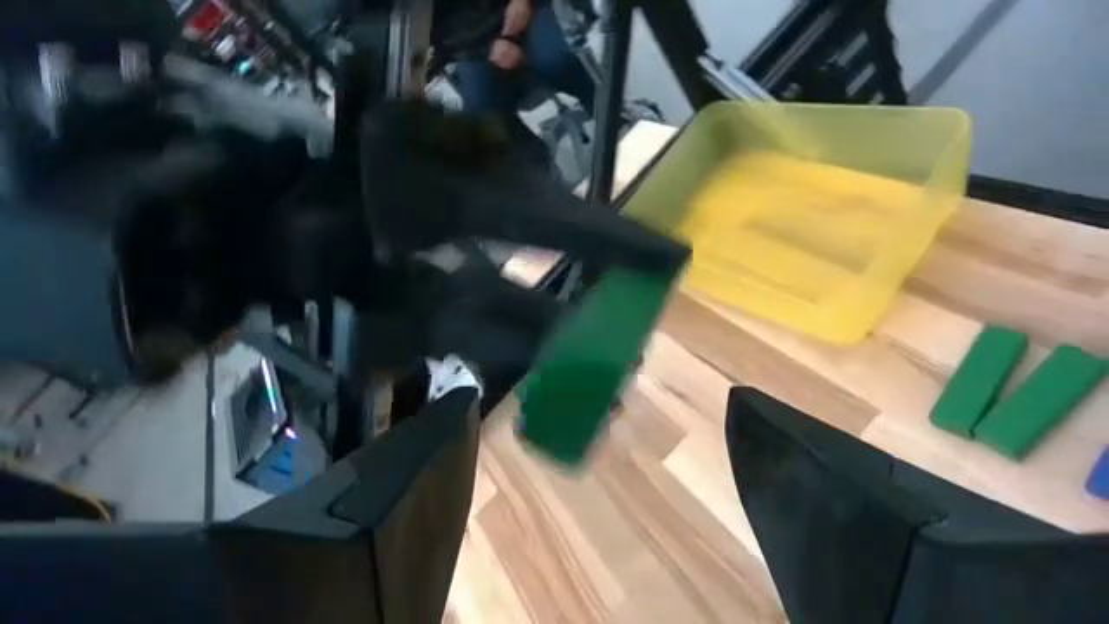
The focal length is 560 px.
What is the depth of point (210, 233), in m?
0.137
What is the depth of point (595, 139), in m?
0.552
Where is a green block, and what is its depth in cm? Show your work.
Pixel: (998, 347)
Edge pixels: (947, 431), (1009, 330)
Apparent span = sqrt((1009 - 947)**2 + (431 - 330)**2) = 119 px
Actual span ~ 7.7 cm
Distance = focal length * actual span / apparent span = 560 * 7.7 / 119 = 36.2 cm
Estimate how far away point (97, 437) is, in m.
4.295
